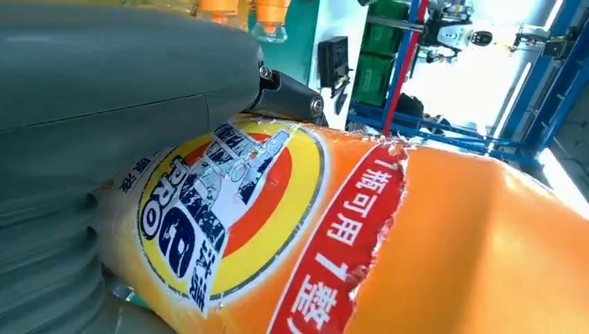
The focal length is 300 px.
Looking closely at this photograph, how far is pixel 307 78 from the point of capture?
2.864 feet
